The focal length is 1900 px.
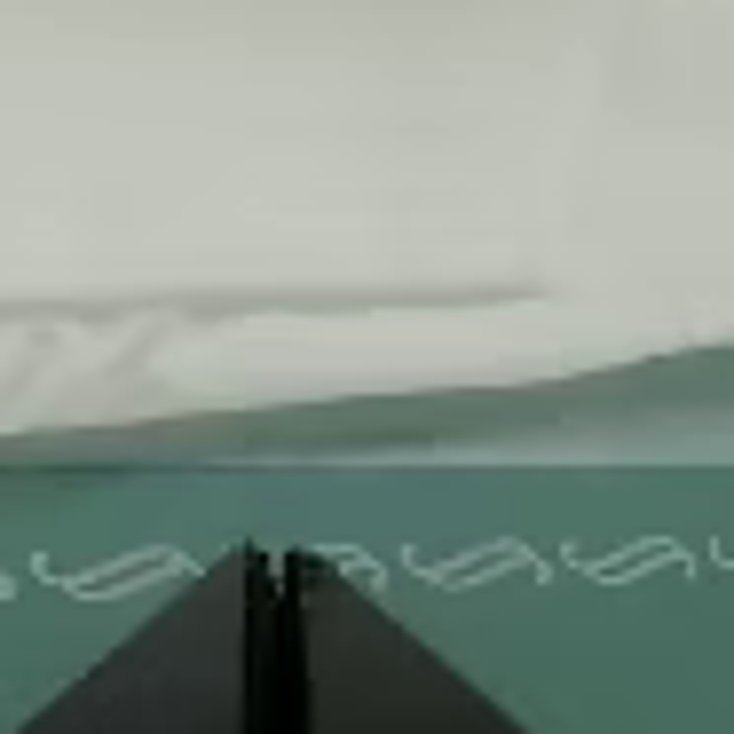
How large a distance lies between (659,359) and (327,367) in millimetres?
72

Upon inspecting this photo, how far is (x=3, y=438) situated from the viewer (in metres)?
0.307

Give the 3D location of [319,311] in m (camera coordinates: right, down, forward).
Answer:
(-0.008, -0.010, 0.333)

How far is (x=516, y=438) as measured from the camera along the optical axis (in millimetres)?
354

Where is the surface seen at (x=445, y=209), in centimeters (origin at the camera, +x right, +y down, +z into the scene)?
(1.4, -2.9, 34.4)

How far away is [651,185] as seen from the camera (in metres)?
0.365

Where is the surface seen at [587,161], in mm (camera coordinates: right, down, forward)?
(41, -39, 357)

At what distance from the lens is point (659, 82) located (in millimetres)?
364

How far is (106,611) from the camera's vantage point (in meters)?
0.317

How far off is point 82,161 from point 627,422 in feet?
0.394

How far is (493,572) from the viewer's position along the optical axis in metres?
0.354

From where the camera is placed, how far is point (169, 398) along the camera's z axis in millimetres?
320

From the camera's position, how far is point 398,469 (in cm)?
34.3

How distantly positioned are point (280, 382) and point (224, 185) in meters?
0.036

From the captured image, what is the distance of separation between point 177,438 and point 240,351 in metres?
0.019

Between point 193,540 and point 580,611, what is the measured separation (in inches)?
3.25

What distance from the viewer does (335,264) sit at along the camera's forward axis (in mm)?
334

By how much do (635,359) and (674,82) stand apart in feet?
0.176
